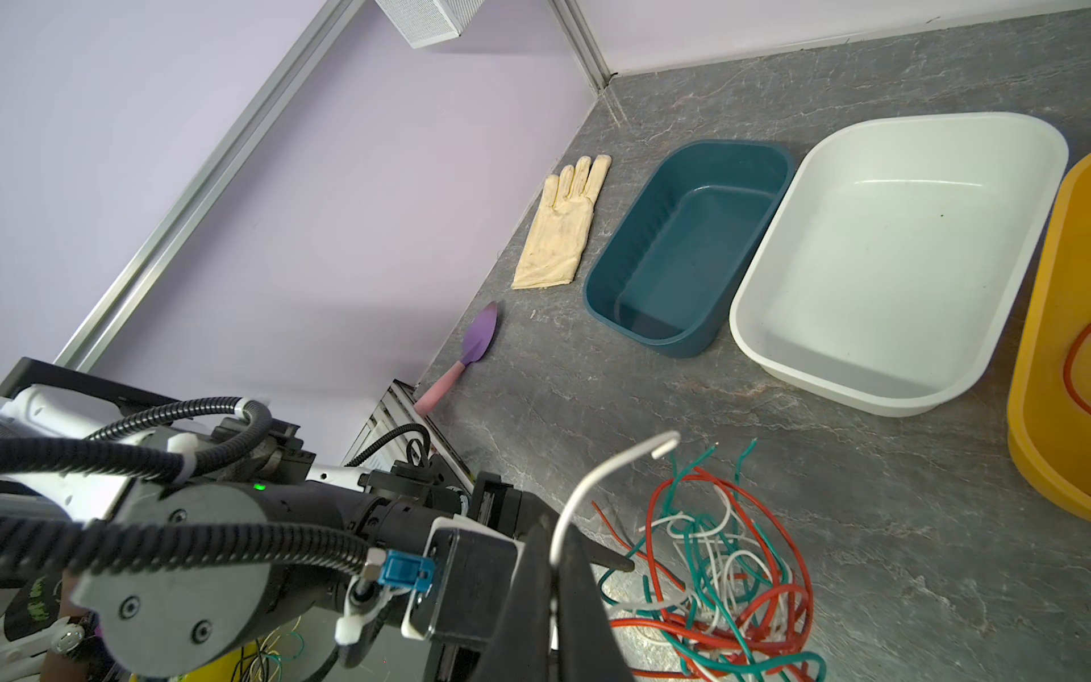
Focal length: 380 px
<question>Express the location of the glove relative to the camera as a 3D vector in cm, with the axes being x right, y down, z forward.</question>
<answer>(0.6, -12.6, 63.1)</answer>
